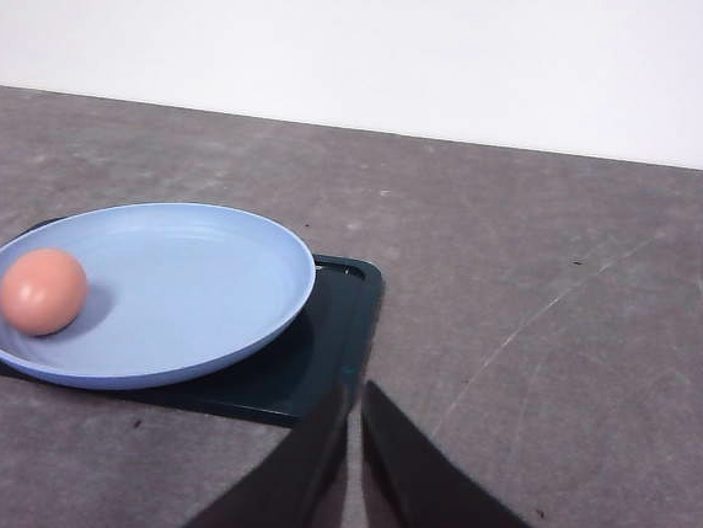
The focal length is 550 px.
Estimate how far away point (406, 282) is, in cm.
41.1
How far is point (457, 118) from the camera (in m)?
0.700
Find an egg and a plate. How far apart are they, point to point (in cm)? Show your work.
Egg: at (42, 291), depth: about 29.8 cm
Plate: at (196, 284), depth: about 36.9 cm
Offset across the image: about 6.1 cm
Depth offset = 36.9 - 29.8 = 7.1 cm
Total distance = sqrt(offset across the image^2 + depth offset^2) = sqrt(6.1^2 + 7.1^2) = 9.4 cm
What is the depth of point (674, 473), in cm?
27.6
